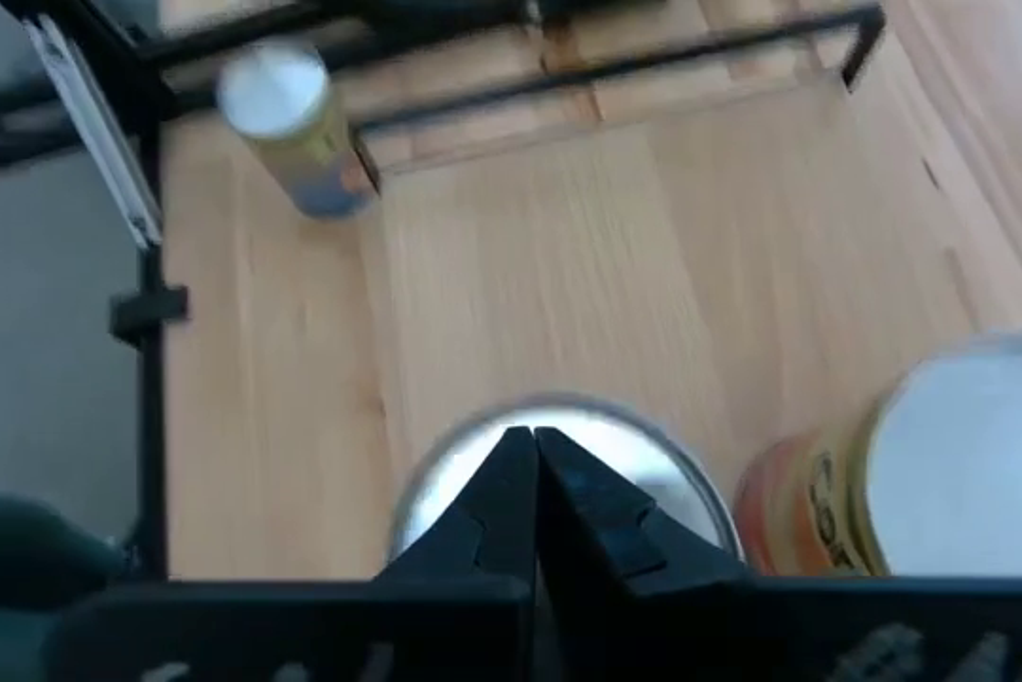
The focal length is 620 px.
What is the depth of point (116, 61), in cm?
44.3
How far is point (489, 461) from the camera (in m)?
0.089
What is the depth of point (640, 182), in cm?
25.0
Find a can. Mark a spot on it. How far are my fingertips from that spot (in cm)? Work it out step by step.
Where the fingertips would meet: at (541, 450), depth ≈ 10.9 cm
Can: at (277, 97), depth ≈ 36.2 cm
Forward = object depth − fingertip depth = 36.2 − 10.9 = 25.3 cm
Right of the fingertips ≈ -13.1 cm
Down from the fingertips ≈ -16.5 cm
Distance = √(forward² + right² + down²) = √(25.3² + (-13.1)² + (-16.5)²) = 32.9 cm
